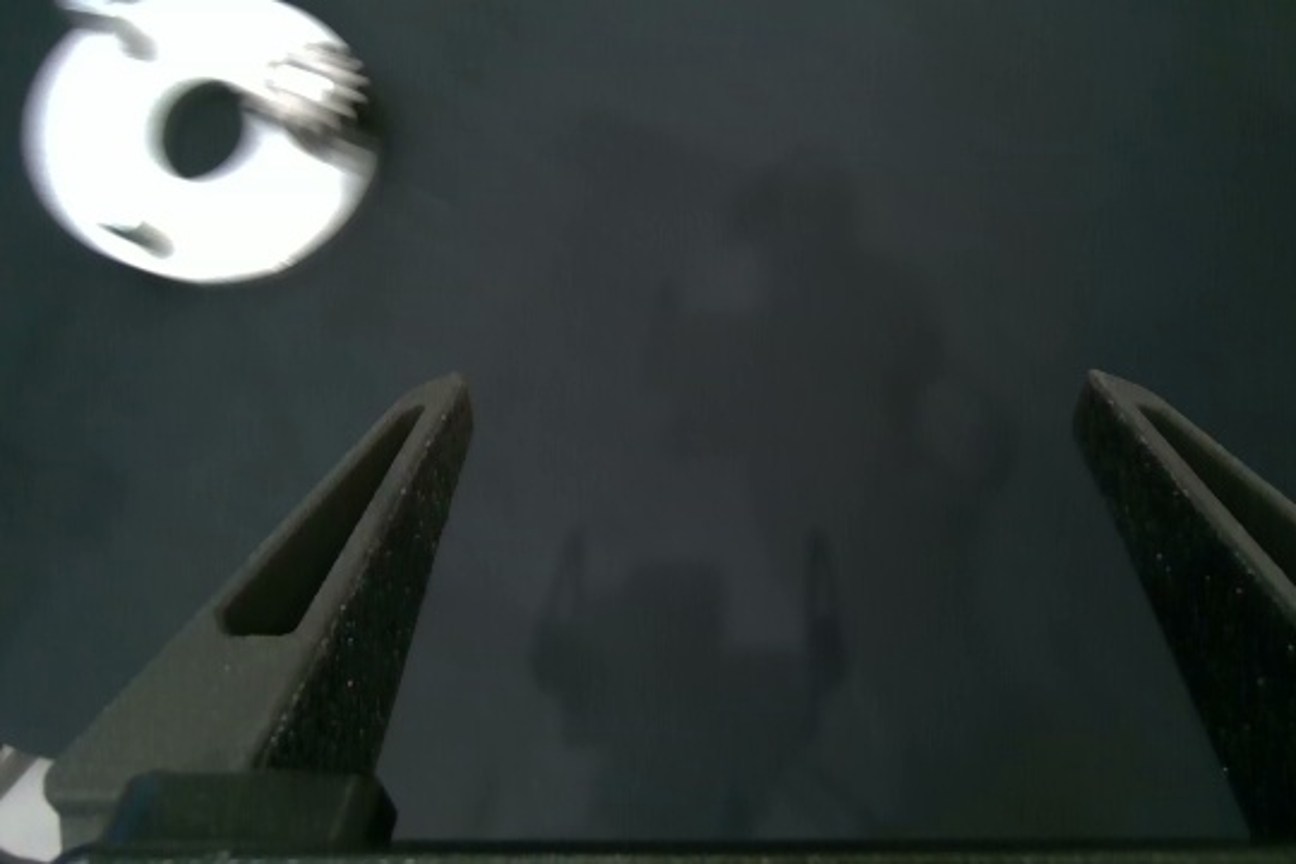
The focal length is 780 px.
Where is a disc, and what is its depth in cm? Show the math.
Position in the image: (102, 178)
Opposite edges: (25, 142), (368, 142)
Size in pixels = 368 − 25 = 343 px
Physical size ≈ 15.2 cm
Depth = focal length × physical size ÷ size in pixels = 780 × 15.2 ÷ 343 = 34.6 cm
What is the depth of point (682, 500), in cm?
34.9
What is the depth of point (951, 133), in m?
0.380
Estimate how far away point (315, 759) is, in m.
0.075
